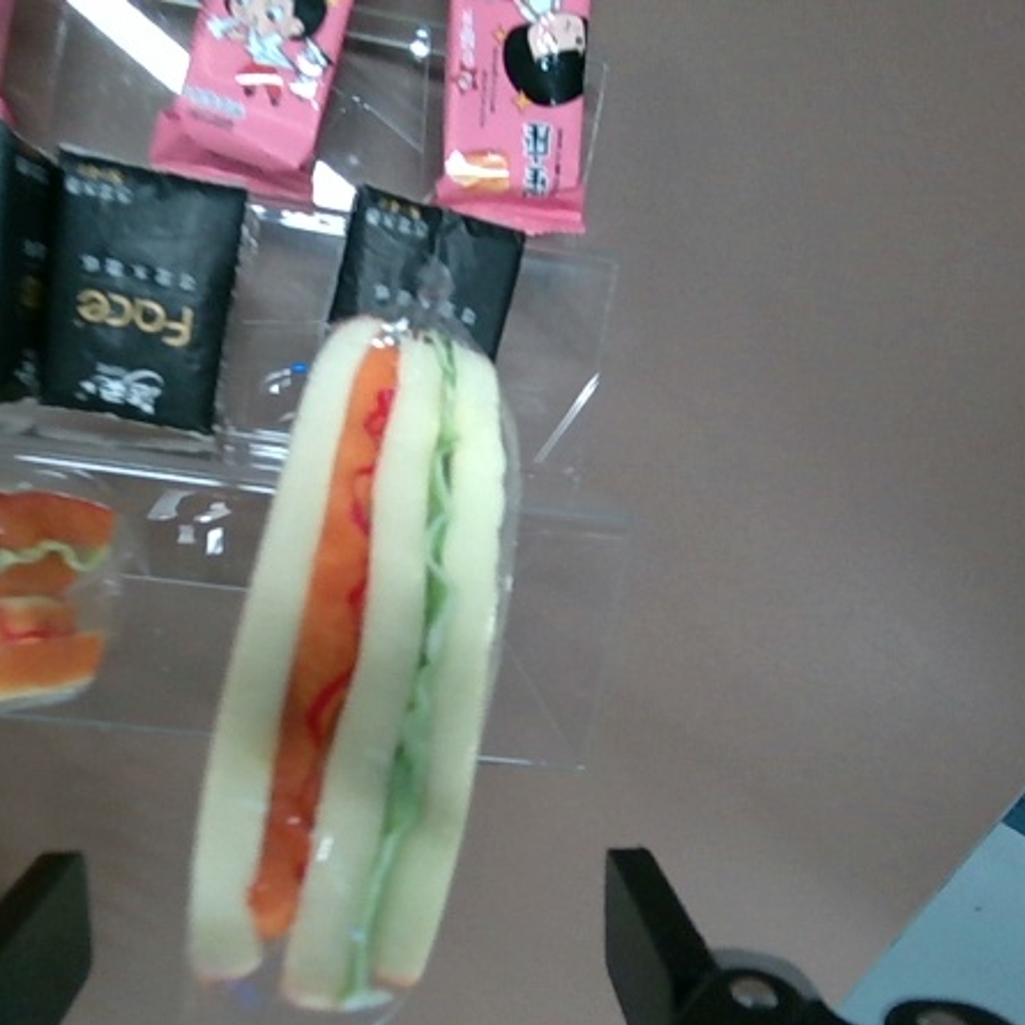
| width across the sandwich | 5.4 cm. |
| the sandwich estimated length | 15.1 cm. |
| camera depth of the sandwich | 17.9 cm. |
